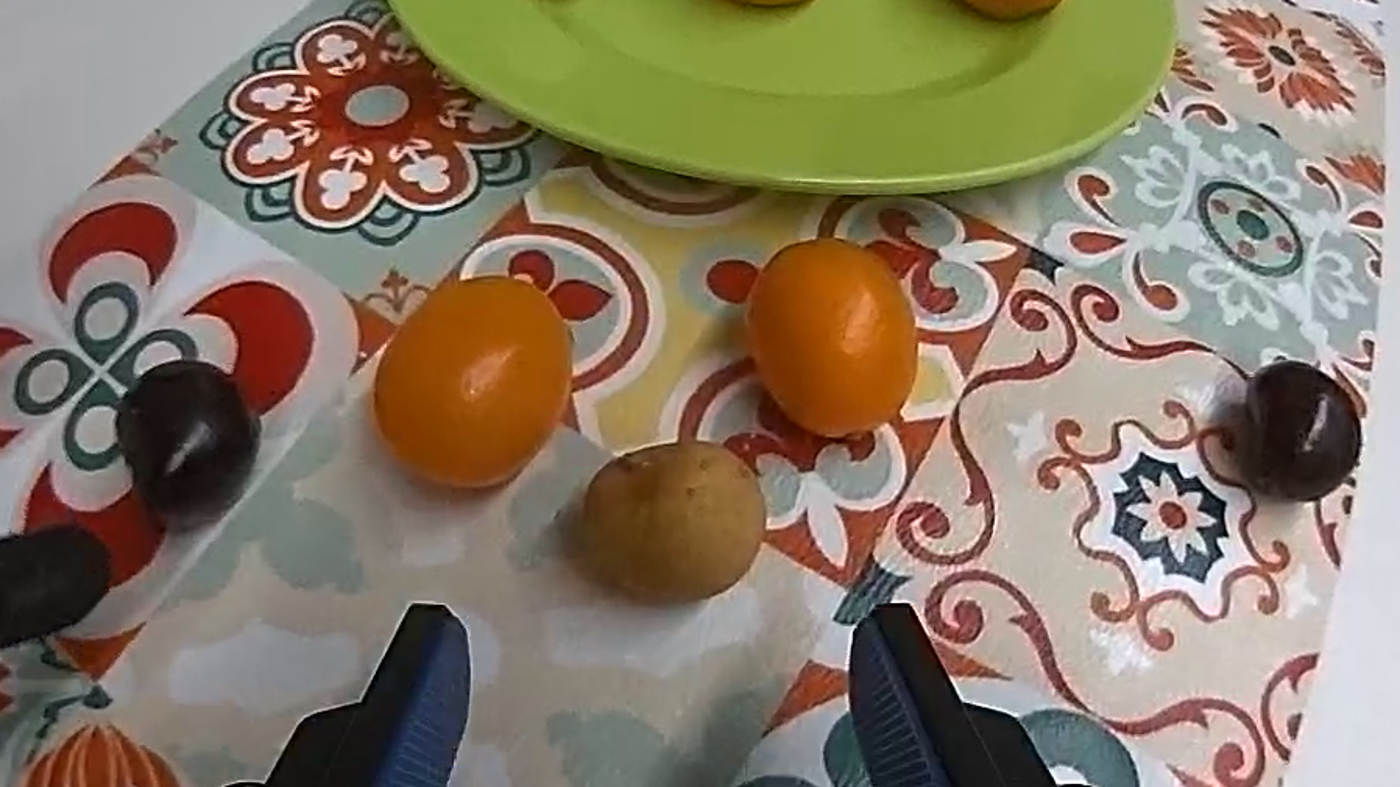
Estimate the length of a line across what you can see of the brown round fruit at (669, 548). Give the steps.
Actual span ≈ 2.5 cm
Edge pixels: (650, 445), (680, 605)
Span in pixels = √((680 - 650)² + (605 - 445)²) = 163 px
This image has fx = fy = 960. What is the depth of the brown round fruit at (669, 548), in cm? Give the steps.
Distance from the camera = focal length × actual span / span in pixels = 960 × 2.5 / 163 = 14.7 cm
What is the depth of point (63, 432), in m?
0.172
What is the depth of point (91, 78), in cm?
23.2
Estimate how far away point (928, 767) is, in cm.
8.6
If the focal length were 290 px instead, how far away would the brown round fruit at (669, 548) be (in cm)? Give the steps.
Distance from the camera = focal length × actual span / span in pixels = 290 × 2.5 / 163 = 4.4 cm
